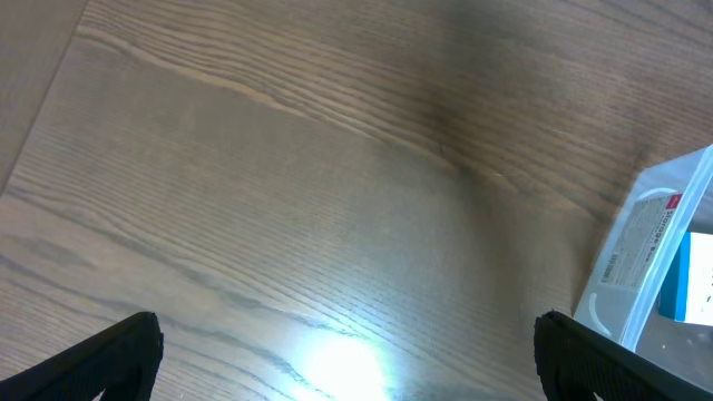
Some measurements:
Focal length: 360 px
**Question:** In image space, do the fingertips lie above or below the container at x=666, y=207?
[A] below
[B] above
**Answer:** [A] below

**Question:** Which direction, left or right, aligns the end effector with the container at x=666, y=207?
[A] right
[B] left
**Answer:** [A] right

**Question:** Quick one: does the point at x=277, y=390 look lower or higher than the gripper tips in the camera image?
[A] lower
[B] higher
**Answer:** [A] lower

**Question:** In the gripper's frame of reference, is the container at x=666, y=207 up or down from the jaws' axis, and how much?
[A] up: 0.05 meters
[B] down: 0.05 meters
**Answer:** [B] down: 0.05 meters

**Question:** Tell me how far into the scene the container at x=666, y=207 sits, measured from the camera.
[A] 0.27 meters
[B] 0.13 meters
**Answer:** [A] 0.27 meters

